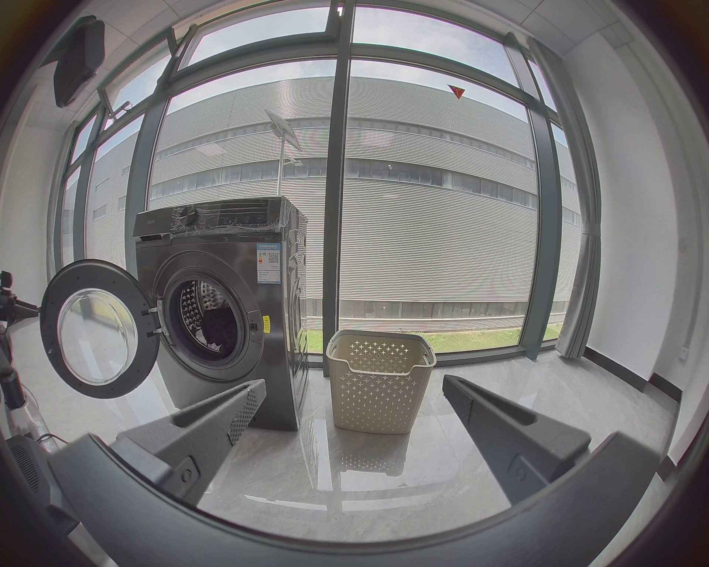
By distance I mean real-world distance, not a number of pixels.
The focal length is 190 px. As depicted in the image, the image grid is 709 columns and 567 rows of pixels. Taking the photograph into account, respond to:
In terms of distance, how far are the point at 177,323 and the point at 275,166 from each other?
94.3cm

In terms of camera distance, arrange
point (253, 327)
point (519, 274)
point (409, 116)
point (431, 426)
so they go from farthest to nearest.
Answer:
1. point (519, 274)
2. point (409, 116)
3. point (431, 426)
4. point (253, 327)

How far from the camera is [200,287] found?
62.2cm

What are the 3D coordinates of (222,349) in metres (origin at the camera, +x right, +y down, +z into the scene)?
(-0.462, 0.234, 0.576)

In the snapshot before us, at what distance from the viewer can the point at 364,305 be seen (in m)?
1.097

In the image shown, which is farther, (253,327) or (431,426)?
(431,426)

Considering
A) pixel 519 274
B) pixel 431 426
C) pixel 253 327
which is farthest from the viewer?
pixel 519 274

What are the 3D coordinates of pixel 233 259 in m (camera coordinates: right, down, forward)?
(-0.338, -0.066, 0.486)

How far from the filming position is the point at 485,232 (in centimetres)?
104.5

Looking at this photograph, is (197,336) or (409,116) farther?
(409,116)

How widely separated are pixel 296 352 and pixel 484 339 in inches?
49.89

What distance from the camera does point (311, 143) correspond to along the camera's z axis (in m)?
0.944

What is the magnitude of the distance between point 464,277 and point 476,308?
0.795ft

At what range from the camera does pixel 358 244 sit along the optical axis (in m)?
1.026

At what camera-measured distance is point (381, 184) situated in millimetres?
967

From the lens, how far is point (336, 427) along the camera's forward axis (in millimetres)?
679

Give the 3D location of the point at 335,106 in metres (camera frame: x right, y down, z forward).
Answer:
(-0.094, -0.895, 0.758)

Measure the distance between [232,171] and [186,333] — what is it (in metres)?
0.959

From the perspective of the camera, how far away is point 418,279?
1.080 m

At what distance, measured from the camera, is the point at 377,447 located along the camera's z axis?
584mm

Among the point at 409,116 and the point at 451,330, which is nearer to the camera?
the point at 409,116

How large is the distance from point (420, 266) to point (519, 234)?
808mm

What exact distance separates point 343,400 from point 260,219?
656 millimetres
